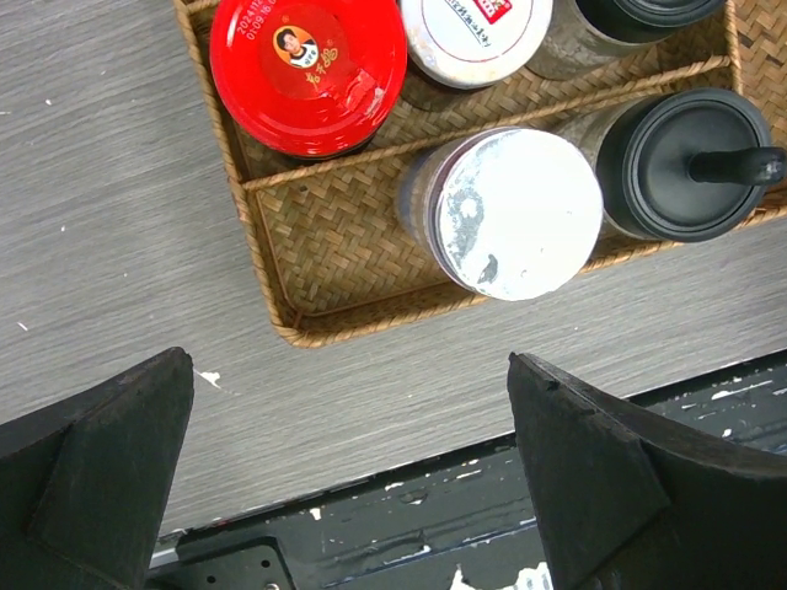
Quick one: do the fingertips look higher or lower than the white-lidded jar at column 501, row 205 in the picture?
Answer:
lower
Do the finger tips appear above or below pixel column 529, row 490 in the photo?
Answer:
above
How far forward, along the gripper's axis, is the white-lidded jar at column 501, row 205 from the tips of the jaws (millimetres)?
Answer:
~51 mm
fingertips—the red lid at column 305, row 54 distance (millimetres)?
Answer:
~102 mm
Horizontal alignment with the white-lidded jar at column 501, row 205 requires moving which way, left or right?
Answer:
right
